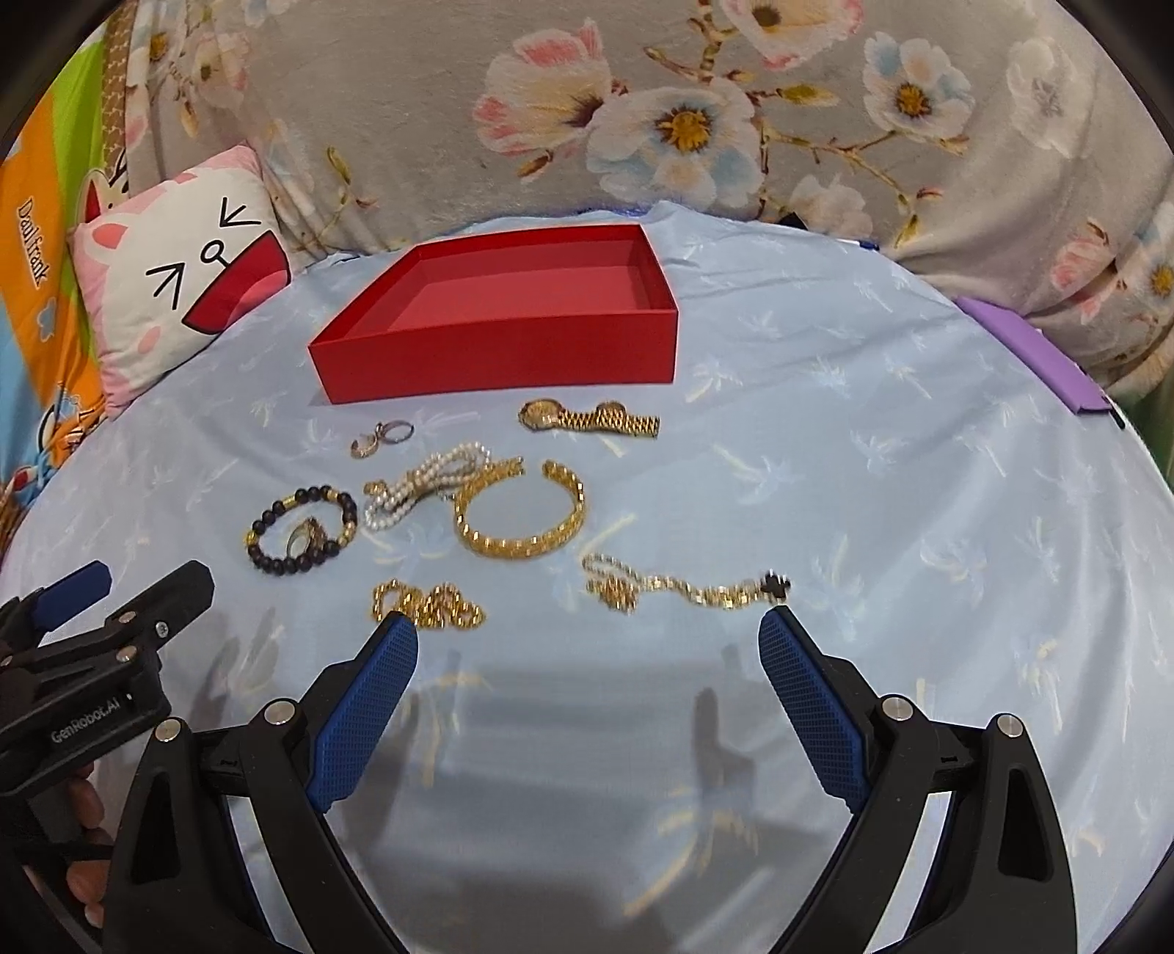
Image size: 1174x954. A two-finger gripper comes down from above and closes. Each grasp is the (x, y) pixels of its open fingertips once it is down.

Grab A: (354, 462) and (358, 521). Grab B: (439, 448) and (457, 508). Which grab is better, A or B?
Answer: B

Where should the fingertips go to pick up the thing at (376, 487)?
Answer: [[420, 452], [451, 517]]

